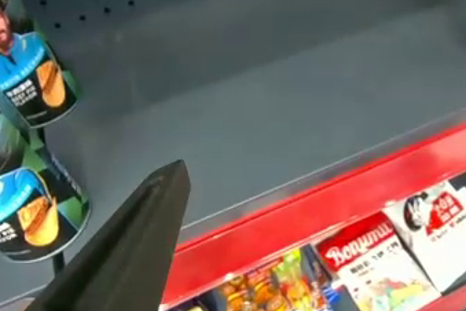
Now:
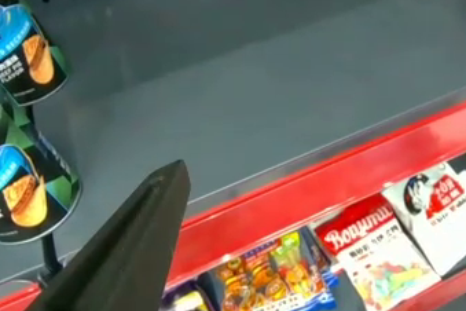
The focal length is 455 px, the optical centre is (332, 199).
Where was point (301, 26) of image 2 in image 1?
[303, 51]
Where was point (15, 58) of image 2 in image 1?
[29, 83]
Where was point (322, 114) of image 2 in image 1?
[323, 137]
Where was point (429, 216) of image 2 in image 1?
[429, 233]
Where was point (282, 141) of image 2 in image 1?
[285, 162]
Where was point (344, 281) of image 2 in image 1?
[345, 297]
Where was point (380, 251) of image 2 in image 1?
[380, 267]
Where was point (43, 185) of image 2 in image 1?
[55, 205]
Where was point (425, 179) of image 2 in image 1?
[424, 196]
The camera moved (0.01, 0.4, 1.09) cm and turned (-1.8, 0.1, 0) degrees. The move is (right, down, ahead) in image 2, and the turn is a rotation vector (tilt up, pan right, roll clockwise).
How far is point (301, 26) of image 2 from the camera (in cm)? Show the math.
In image 1: (303, 51)
Lens distortion: small
Corrected for the turn = (303, 51) rotated by (1.8, -0.1, 0) degrees = (302, 35)
Shift in y = 35 - 26 = 9 px, too small to triangulate
Estimated depth ≈ 40.5 cm
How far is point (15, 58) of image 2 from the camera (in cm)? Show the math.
In image 1: (29, 83)
Lens distortion: small
Corrected for the turn = (29, 83) rotated by (1.8, -0.1, 0) degrees = (25, 68)
Shift in x = 25 - 15 = 10 px
Pixels from centre = 25 - 332 = -307 px
Depth = (focal length · move right - pixels from centre · move ahead) / shift = (455 · 0.01 - (-307) · 1.09) / 10 = (4.55 - (-334.63)) / 10 = 339.18 / 10 = 33.9 cm
